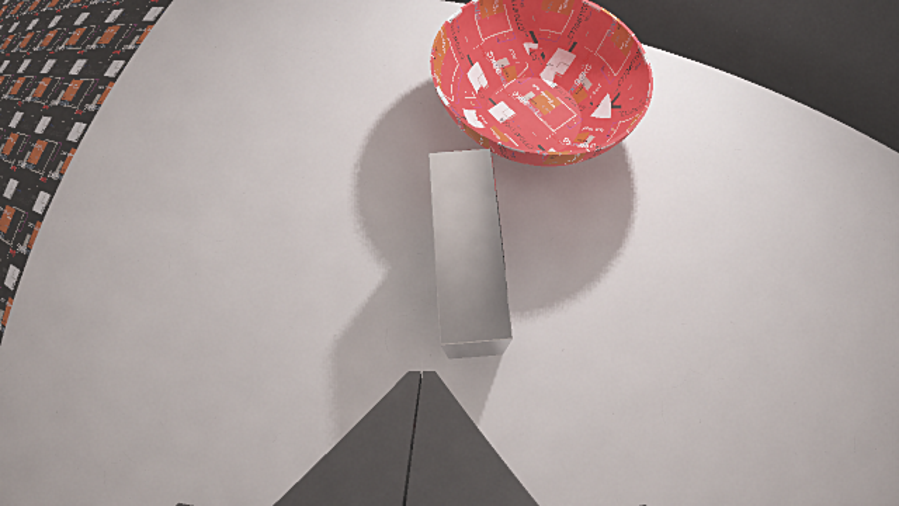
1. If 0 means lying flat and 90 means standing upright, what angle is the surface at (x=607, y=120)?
54 deg
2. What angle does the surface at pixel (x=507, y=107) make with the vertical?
90 deg
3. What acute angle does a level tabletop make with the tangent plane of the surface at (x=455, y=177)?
0 deg
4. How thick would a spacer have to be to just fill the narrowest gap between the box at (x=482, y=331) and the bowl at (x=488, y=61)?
1.6 cm
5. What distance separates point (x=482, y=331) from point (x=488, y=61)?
36.0 cm
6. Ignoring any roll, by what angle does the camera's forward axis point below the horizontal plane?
71 deg
